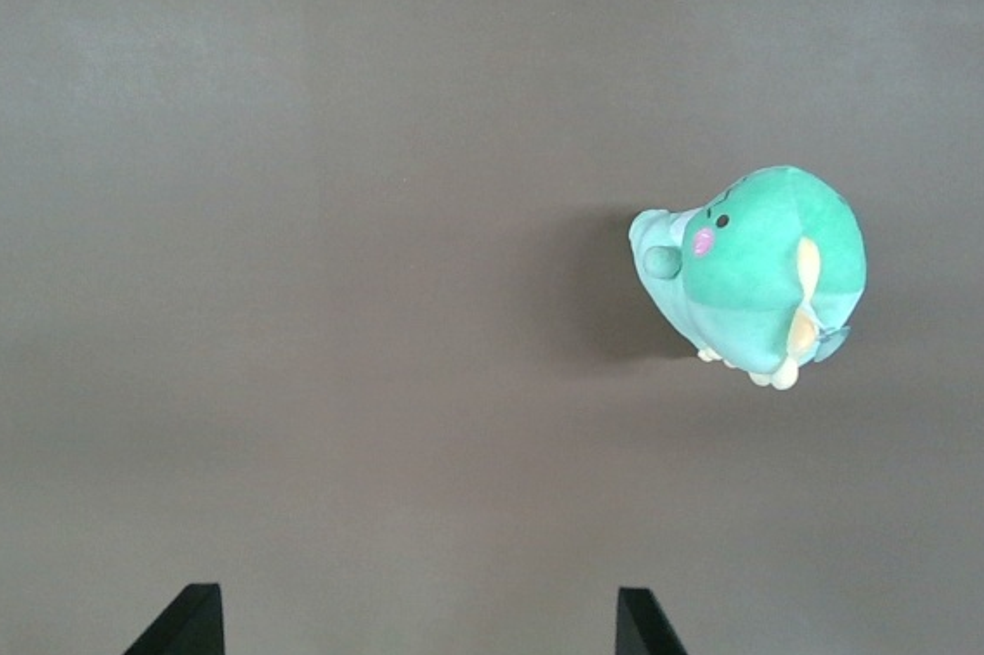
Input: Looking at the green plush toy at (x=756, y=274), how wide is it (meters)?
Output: 0.138 meters
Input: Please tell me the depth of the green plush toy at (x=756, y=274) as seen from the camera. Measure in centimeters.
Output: 38.2 centimeters
